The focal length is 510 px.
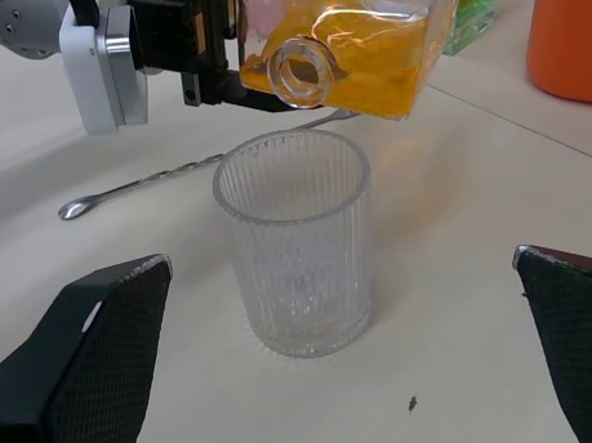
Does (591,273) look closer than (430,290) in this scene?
Yes

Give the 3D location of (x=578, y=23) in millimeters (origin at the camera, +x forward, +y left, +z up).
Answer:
(357, -199, 140)

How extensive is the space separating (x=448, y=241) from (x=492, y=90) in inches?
7.39

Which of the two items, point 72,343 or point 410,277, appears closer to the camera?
point 72,343

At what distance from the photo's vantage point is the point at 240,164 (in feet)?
0.766

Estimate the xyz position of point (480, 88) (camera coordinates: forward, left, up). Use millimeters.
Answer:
(431, -157, 113)

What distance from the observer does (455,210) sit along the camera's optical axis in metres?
0.323

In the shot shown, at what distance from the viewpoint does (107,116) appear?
8.34 inches

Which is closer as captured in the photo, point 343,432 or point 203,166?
point 343,432

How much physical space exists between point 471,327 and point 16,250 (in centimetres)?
28.3

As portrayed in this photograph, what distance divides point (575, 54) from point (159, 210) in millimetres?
321

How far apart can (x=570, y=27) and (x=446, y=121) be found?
106 mm

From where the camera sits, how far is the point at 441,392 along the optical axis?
0.235 meters

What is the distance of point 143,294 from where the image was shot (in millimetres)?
86

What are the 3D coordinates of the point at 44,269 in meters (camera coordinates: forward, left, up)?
(0.314, 0.156, -0.030)

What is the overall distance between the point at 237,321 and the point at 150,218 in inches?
4.34

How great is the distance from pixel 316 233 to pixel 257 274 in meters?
0.039

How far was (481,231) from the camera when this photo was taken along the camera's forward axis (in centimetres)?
30.7

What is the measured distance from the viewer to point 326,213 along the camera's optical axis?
19.6cm

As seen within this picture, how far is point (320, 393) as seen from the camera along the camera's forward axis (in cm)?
24.1

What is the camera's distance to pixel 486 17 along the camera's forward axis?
20.08 inches

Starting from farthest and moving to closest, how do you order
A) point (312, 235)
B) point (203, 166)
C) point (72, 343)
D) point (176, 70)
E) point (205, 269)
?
point (203, 166), point (205, 269), point (176, 70), point (312, 235), point (72, 343)

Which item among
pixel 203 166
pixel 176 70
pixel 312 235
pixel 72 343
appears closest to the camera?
pixel 72 343
